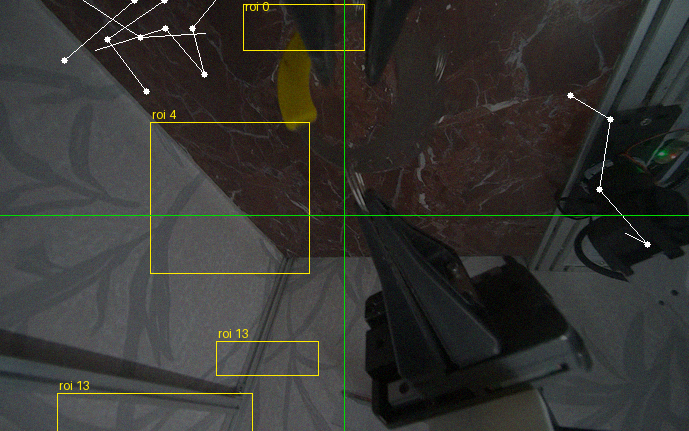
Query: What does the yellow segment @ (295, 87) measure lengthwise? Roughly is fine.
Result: 4 centimeters
